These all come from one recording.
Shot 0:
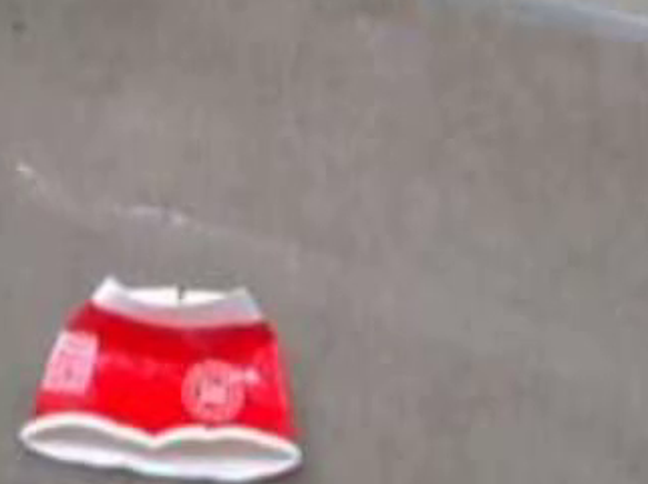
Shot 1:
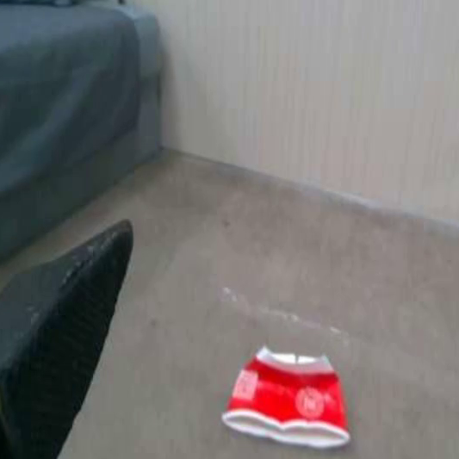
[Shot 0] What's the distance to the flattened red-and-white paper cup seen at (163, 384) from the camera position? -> Close to 0.623 m.
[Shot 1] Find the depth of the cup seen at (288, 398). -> That's 0.585 m.
